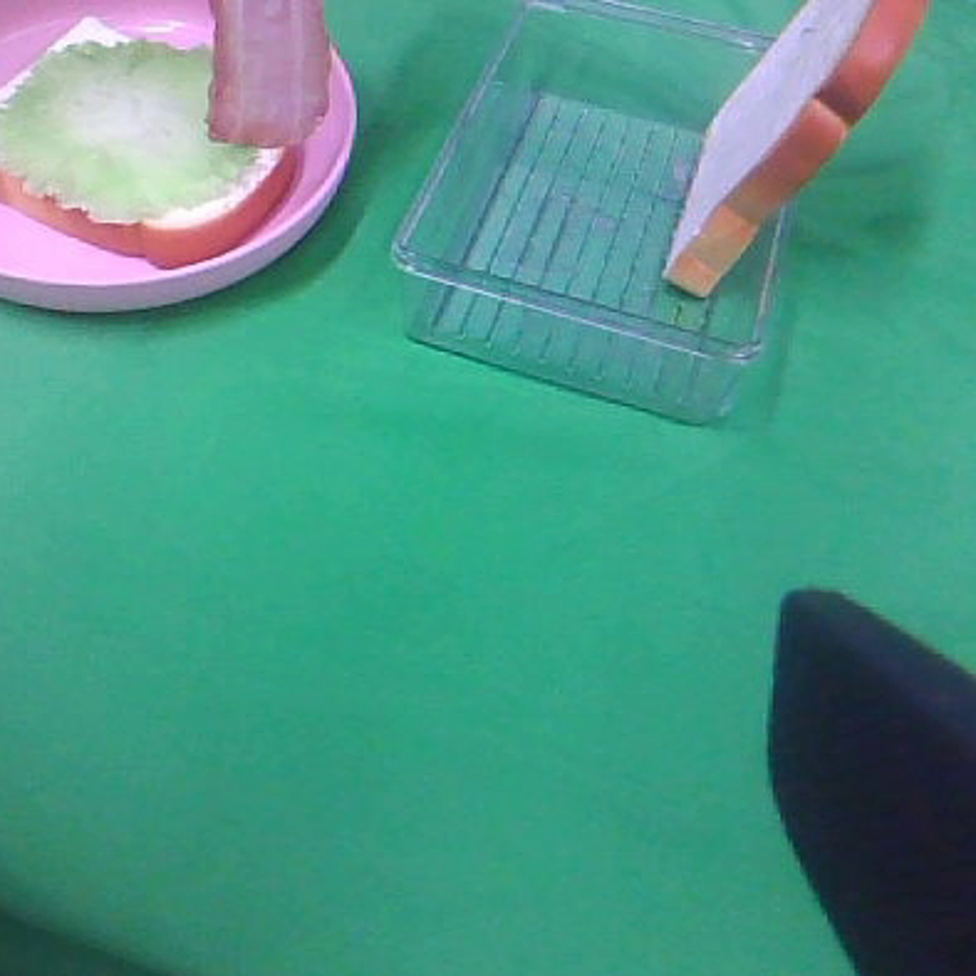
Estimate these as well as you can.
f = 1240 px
> If the robot was trying to centre the orange crust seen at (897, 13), did its aim overshoot to the left?
Yes
> To get closer to the orange crust, which way should the gripper slide sideways in the camera's view, left or right?
Right
